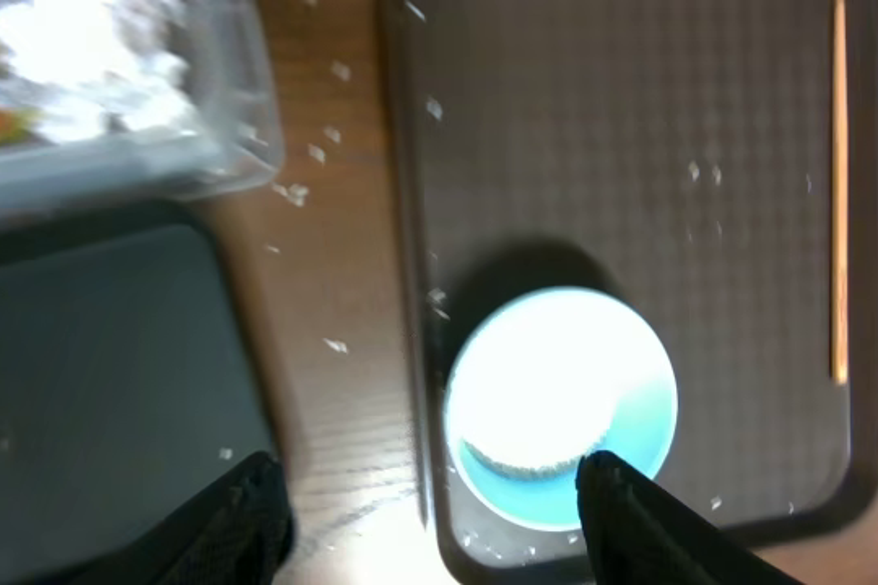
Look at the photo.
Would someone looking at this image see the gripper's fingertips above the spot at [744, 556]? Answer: yes
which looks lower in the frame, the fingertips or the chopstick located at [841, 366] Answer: the fingertips
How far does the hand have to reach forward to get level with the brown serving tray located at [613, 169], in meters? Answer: 0.236 m
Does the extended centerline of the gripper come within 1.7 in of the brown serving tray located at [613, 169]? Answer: no
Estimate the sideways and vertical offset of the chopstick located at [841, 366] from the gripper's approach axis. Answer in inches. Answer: 10.5 in right, then 4.7 in down
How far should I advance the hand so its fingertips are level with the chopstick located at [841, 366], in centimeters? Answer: 21.3 cm
